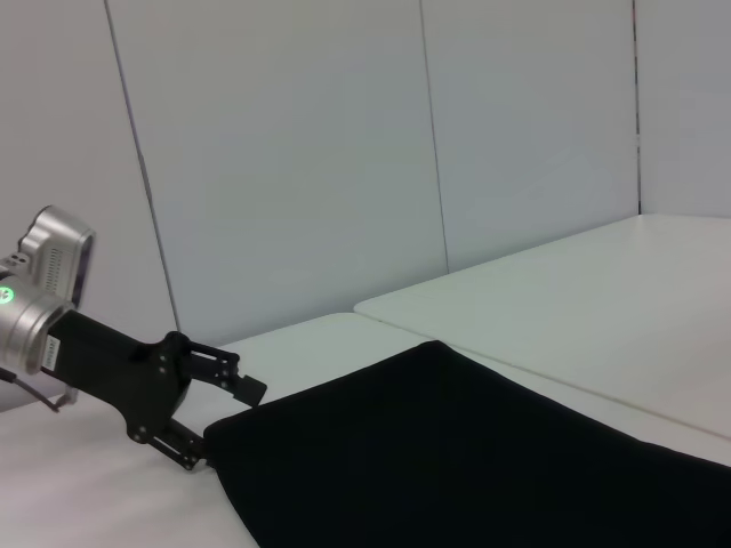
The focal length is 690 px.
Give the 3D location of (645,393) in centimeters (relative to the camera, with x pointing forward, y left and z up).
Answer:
(54.2, -21.2, -9.2)

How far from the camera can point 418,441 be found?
1.669 ft

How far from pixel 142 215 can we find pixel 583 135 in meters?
0.68

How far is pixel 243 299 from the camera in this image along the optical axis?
0.84 metres

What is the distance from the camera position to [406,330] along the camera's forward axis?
775 millimetres

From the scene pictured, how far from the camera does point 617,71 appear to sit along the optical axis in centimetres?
108.9

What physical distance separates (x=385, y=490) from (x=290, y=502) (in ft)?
0.20

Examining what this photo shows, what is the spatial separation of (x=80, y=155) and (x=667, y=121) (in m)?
0.86

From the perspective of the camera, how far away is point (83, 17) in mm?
695

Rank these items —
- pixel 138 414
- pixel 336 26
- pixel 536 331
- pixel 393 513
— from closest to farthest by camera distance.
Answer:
pixel 393 513
pixel 138 414
pixel 536 331
pixel 336 26

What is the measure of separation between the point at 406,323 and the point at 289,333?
0.14m

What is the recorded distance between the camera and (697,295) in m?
0.76

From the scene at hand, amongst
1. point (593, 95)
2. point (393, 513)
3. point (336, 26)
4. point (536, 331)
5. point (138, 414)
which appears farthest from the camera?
point (593, 95)

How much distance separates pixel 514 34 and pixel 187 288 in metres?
0.57

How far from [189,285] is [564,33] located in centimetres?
65.1

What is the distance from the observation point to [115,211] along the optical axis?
2.445 feet

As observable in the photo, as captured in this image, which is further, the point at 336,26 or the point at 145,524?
the point at 336,26

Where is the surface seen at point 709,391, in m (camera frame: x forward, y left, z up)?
(0.532, -0.256, -0.088)

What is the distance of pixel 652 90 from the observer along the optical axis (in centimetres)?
110.0

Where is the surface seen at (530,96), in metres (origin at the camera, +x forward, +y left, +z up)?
(1.009, -0.228, 0.260)

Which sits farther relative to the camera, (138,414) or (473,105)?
(473,105)

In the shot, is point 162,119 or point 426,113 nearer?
point 162,119

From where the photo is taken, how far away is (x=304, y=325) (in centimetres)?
84.6
